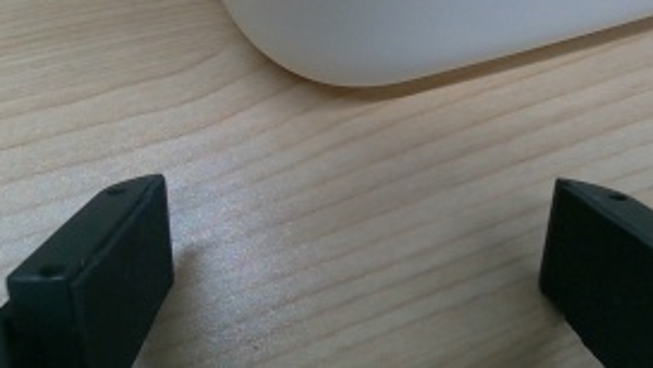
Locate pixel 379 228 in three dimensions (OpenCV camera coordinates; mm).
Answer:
(11, 10, 114)

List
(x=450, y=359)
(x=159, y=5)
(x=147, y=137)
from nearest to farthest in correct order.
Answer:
(x=450, y=359) → (x=147, y=137) → (x=159, y=5)

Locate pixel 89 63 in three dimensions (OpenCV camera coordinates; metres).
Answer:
(-0.062, -0.031, 0.132)

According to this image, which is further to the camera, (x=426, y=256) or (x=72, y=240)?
(x=426, y=256)

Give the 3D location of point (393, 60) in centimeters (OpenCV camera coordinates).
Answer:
(1.5, -2.7, 11.6)

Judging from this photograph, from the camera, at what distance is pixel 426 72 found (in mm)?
124

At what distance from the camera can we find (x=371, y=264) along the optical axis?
4.34 inches

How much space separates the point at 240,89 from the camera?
0.130 meters

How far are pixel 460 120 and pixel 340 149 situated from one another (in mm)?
31

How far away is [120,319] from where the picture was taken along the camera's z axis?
2.79 inches

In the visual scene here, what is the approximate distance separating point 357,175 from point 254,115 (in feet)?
0.097

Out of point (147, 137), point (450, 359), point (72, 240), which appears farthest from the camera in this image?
point (147, 137)

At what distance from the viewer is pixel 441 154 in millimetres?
124

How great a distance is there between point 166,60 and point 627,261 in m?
0.112

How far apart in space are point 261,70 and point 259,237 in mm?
46

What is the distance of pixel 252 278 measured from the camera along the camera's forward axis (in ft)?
0.353

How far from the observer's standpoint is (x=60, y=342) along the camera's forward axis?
0.061m

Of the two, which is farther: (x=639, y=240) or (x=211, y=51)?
(x=211, y=51)

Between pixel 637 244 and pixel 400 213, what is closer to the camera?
pixel 637 244

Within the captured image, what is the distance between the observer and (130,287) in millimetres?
74

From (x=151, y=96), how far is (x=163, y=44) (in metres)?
0.017

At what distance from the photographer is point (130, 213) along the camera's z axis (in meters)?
0.077

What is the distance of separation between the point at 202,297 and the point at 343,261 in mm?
30
